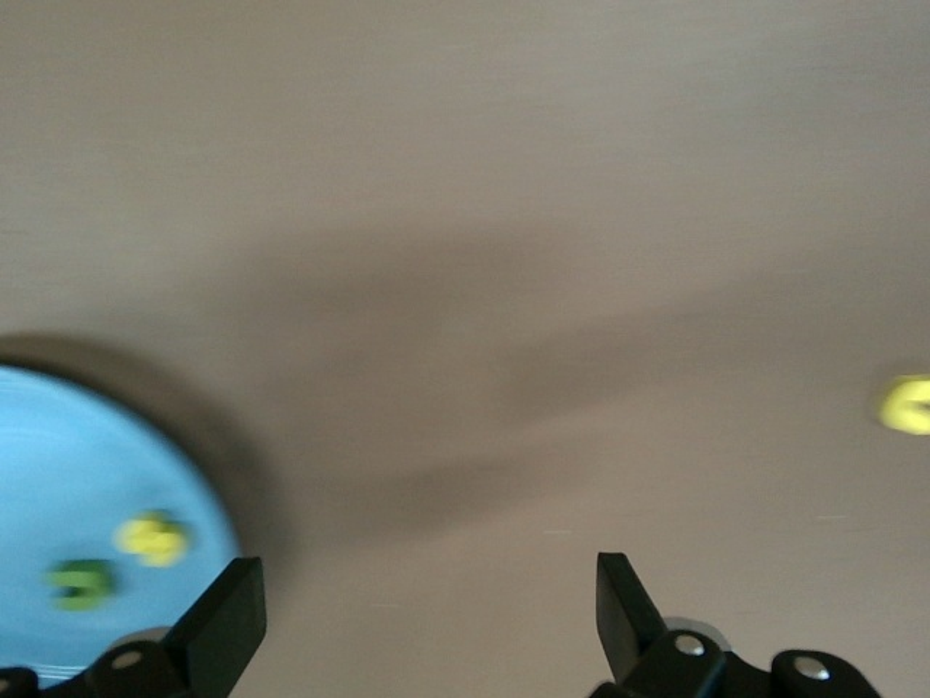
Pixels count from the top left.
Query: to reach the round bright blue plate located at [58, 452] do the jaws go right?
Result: No
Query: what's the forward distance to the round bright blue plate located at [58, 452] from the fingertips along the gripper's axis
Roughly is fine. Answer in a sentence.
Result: Ignoring sideways offset, the round bright blue plate located at [58, 452] is ahead of the fingertips along the tool axis by 8 centimetres.
